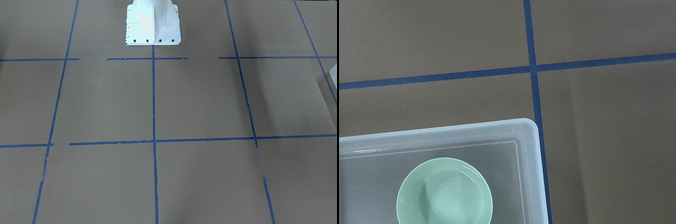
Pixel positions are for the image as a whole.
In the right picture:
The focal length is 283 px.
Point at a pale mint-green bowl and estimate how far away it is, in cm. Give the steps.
Location: (443, 206)
Endpoints: (396, 206), (492, 206)
Apparent size = 492 - 396 = 96 px
Actual size ≈ 12.0 cm
Distance = focal length × actual size / apparent size = 283 × 12.0 / 96 = 35.4 cm
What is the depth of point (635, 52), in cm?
39.8
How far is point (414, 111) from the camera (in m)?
0.405
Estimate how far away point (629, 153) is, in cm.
38.6
